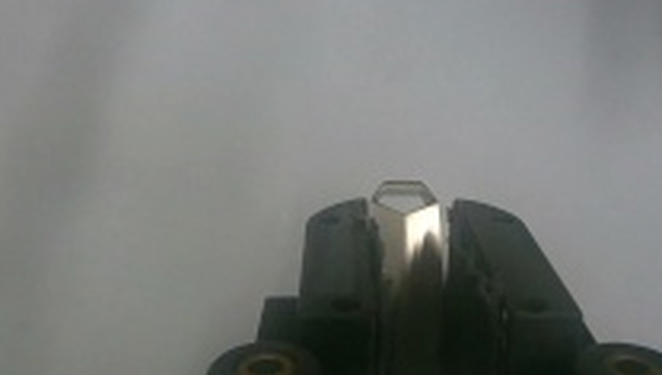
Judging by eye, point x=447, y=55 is 189 mm from the camera.
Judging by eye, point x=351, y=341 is 76 mm from the camera.
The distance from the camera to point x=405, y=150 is 177 mm.
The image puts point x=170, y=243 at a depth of 167 mm.
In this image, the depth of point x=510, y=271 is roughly 83 mm.
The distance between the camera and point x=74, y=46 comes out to 190 mm.
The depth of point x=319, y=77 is 186 mm.
